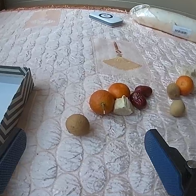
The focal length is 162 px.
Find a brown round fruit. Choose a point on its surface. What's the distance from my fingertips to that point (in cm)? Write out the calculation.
Where the fingertips would meet: at (84, 131), depth ≈ 13.1 cm
Brown round fruit: at (77, 124), depth ≈ 18.2 cm
Forward = object depth - fingertip depth = 18.2 - 13.1 = 5.1 cm
Right of the fingertips ≈ -0.9 cm
Down from the fingertips ≈ 0.5 cm
Straight-line distance = √(forward² + right² + down²) = √(5.1² + (-0.9)² + 0.5²) = 5.2 cm
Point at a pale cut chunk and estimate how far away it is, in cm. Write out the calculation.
Pixel: (123, 106)
Opposite edges: (113, 111), (131, 102)
Apparent span = √((131 - 113)² + (111 - 102)²) = 20 px
Real span ≈ 2.6 cm
Distance from the camera = focal length × real span / apparent span = 162 × 2.6 / 20 = 21.1 cm
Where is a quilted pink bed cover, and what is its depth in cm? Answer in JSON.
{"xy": [87, 180], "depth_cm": 15.5}
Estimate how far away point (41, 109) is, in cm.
21.8
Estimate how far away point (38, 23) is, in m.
0.433
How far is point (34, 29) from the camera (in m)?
0.402
